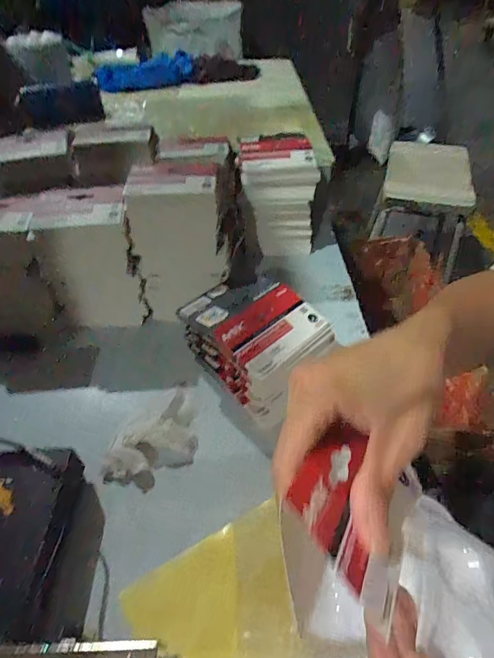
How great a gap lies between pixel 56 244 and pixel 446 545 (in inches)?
17.77

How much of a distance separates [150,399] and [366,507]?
29.8 cm

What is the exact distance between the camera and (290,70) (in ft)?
3.33

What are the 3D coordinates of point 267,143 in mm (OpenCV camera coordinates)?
(28, -255, 541)

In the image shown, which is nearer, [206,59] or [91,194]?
[91,194]

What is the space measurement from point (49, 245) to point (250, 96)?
62.2cm

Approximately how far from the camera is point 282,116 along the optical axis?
91.7 cm

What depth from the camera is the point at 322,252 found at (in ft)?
2.02

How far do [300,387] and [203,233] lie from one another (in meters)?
0.30

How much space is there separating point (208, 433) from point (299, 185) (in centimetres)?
35.1

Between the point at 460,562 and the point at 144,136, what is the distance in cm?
54.9

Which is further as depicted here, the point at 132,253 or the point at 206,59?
the point at 206,59

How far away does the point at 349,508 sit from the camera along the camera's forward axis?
0.18 meters

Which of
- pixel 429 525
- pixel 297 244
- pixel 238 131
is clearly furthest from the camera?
pixel 238 131

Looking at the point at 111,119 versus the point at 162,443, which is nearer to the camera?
the point at 162,443

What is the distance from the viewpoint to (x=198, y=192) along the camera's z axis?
427 millimetres

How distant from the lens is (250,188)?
21.26 inches

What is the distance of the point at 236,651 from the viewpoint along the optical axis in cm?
27.2

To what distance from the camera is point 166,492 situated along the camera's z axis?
363mm

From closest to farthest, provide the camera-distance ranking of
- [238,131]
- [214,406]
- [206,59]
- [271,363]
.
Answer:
[271,363], [214,406], [238,131], [206,59]

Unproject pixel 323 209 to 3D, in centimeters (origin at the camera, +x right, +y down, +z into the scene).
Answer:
(11.3, -17.7, 58.2)

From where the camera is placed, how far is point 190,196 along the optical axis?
0.43 meters

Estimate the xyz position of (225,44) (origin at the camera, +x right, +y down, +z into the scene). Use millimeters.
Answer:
(-62, -813, 1128)
